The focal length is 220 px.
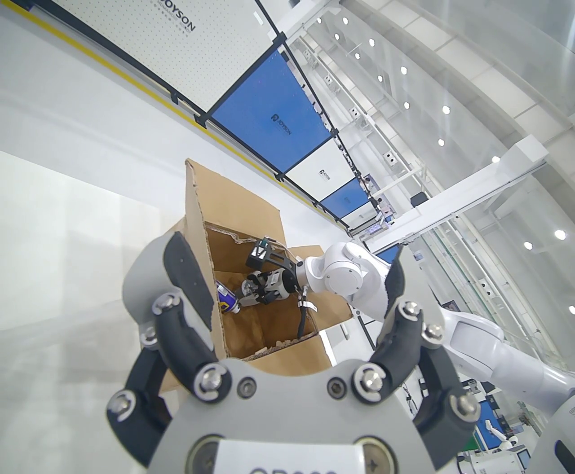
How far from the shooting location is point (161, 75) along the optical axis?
1775 mm

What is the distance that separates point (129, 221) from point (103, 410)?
32.6cm

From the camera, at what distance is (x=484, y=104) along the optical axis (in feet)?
13.428

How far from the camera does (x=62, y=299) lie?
0.286 m

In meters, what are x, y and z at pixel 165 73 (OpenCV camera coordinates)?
(-1.103, -1.423, 1.775)

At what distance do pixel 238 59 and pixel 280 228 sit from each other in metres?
2.067

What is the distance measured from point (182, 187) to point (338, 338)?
82.11 inches

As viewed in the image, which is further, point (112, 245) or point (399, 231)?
point (399, 231)

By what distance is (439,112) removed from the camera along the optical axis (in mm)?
5056

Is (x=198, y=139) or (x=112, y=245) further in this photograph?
(x=198, y=139)

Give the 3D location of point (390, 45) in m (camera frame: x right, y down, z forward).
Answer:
(2.467, -4.883, 5.125)

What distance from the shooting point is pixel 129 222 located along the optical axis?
17.01 inches

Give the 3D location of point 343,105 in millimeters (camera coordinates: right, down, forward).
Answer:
(1490, -3825, 6126)

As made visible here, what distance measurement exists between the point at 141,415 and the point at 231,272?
543 millimetres

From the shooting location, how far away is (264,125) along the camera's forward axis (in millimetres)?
2519

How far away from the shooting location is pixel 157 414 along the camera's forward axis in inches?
2.64

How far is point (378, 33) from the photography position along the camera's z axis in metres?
5.244

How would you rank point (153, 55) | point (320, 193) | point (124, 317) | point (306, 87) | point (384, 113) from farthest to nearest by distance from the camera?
point (384, 113) → point (320, 193) → point (306, 87) → point (153, 55) → point (124, 317)

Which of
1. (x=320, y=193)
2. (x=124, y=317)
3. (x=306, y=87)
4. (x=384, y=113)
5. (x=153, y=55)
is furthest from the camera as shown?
(x=384, y=113)

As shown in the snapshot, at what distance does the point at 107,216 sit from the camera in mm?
401

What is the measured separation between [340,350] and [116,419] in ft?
8.054

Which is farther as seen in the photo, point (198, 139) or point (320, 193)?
point (320, 193)

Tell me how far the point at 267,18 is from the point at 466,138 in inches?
208.79
